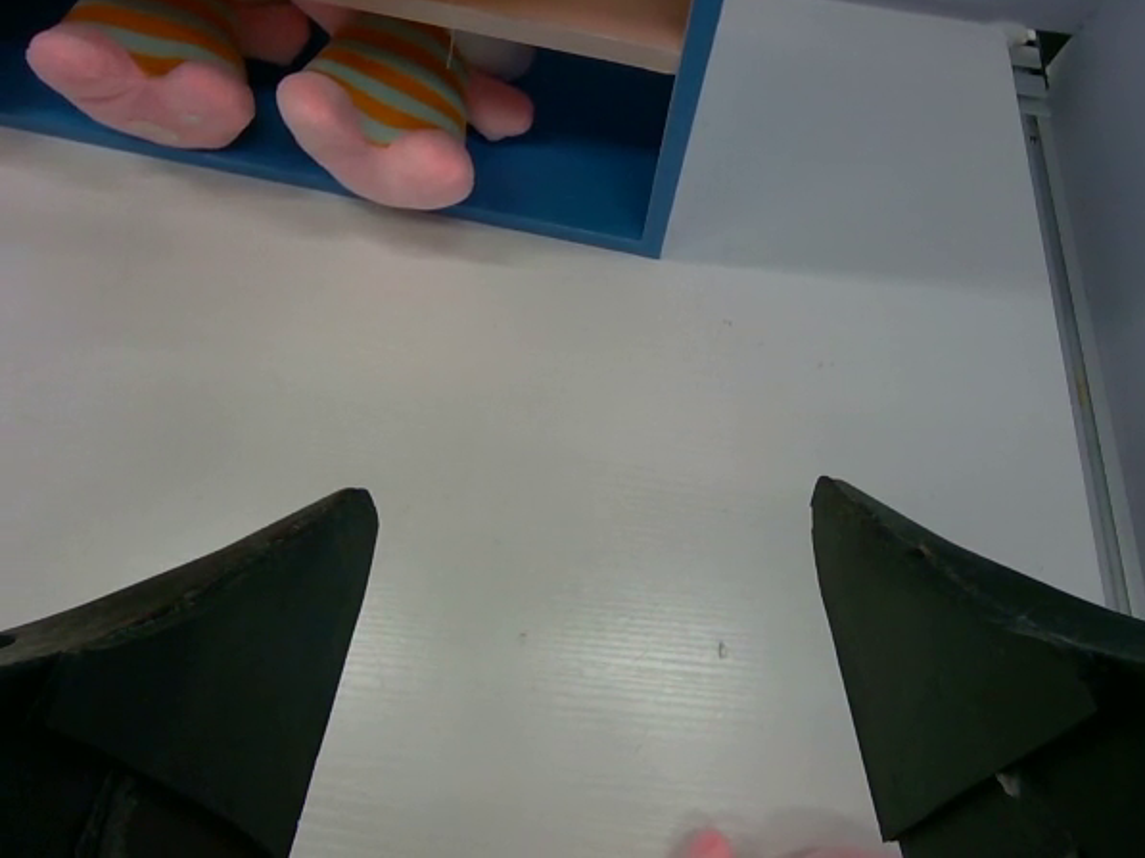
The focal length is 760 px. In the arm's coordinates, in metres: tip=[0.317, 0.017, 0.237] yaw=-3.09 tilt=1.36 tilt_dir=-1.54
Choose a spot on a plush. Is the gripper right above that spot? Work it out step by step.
Plush: at (150, 47)
Spot straight below the gripper: (565, 669)
Error right in the image ≈ -0.211 m
Error up in the image ≈ 0.270 m
Image right, in the arm's axes = (cos(yaw), sin(yaw)) = (cos(-3.09), sin(-3.09)) = (-0.999, -0.052)
Image up, in the arm's axes = (-sin(yaw), cos(yaw)) = (0.052, -0.999)
Move = error right × image right + error up × image up = -0.211 × (-0.999, -0.052) + 0.270 × (0.052, -0.999) = (0.225, -0.259) m
New position = tip + move = (0.317, 0.017) + (0.225, -0.259) = (0.542, -0.242) m
Length of the move = √(0.225² + (-0.259)²) = 0.343 m
Lined up (within 0.02 m)? 0.343 ≥ 0.02, so no
